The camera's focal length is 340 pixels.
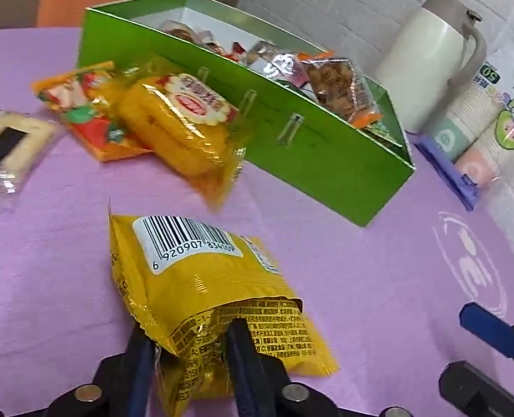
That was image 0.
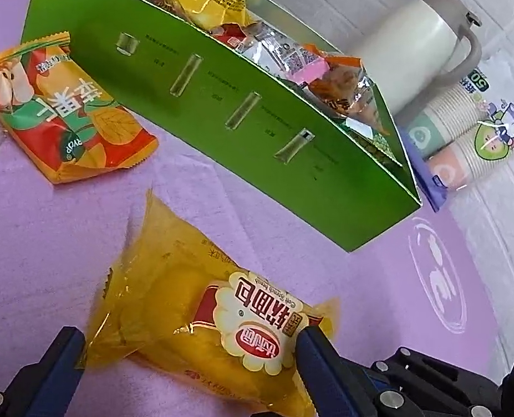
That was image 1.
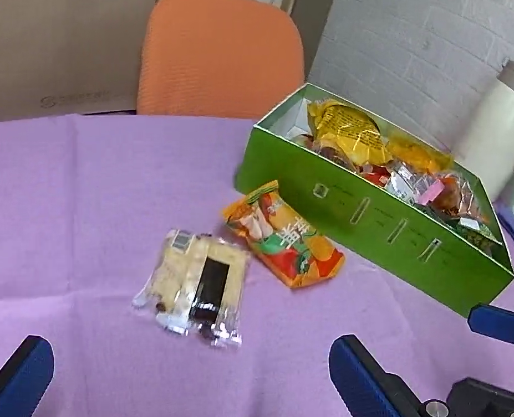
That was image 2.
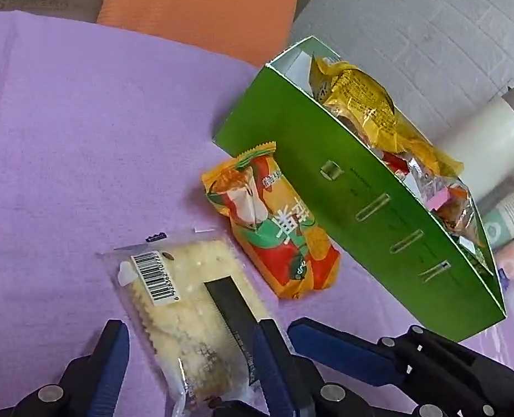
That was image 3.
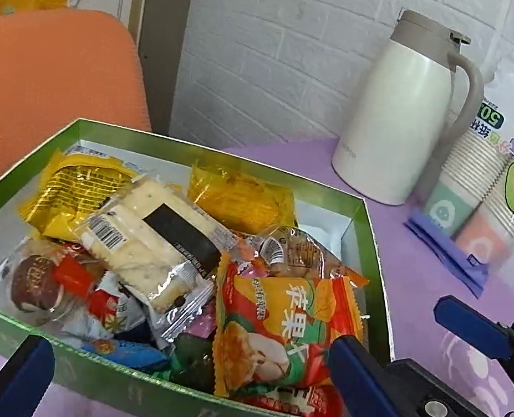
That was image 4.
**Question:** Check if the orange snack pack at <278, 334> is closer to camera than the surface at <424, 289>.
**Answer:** Yep.

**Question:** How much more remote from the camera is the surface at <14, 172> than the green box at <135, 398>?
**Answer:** 0.060 m.

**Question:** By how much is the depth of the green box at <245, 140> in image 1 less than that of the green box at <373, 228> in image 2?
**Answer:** 0.083 m.

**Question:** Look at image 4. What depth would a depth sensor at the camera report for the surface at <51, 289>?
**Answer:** 0.153 m.

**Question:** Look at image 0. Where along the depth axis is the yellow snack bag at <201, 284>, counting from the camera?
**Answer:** 0.112 m.

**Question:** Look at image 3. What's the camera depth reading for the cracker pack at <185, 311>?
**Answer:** 0.128 m.

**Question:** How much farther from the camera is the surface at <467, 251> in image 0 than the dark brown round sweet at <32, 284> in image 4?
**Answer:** 0.212 m.

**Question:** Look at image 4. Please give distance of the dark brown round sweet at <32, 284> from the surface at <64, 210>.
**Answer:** 0.061 m.

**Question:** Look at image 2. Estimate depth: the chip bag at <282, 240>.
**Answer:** 0.251 m.

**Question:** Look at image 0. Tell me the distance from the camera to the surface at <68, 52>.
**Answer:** 0.284 m.

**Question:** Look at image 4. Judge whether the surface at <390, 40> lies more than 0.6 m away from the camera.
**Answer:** Nope.

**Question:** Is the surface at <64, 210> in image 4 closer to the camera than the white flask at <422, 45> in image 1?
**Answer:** Yep.

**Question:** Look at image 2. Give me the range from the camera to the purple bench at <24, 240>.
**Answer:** 0.201 m.

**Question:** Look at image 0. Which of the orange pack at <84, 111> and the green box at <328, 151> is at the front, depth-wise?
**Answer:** The orange pack.

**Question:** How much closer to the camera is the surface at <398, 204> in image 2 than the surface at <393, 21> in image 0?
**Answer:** 0.348 m.

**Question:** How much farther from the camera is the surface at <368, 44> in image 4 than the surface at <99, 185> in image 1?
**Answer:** 0.363 m.

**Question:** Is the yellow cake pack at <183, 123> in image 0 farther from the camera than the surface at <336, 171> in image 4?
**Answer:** Nope.

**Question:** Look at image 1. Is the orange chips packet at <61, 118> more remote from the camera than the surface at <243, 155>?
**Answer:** Nope.

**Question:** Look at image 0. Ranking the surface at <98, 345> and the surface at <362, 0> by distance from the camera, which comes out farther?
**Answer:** The surface at <362, 0>.

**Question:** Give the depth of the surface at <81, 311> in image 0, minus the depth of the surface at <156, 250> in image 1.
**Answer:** 0.026 m.

